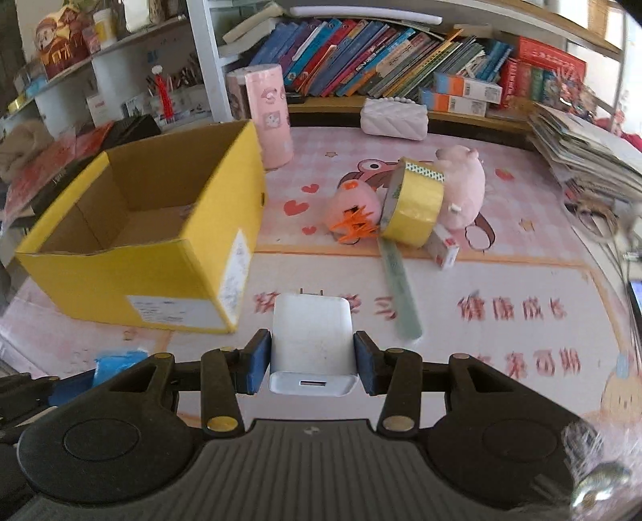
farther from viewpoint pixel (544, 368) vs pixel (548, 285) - pixel (548, 285)
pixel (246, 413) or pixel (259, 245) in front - pixel (246, 413)
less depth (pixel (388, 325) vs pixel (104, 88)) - pixel (388, 325)
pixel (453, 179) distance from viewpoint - 279mm
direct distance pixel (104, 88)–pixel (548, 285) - 1095mm
